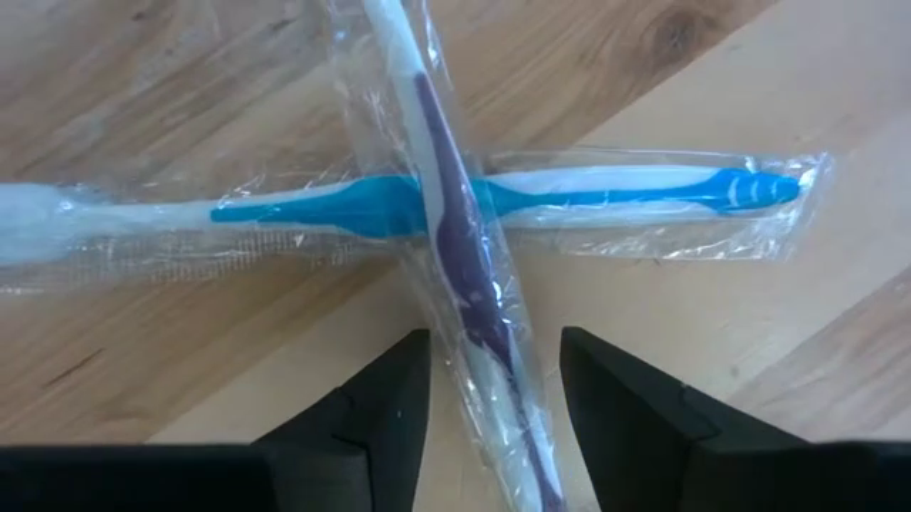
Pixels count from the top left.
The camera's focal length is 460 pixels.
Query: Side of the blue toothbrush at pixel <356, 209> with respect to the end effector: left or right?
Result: Going by the photo, left.
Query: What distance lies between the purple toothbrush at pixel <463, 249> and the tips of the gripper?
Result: About 3.0 cm.
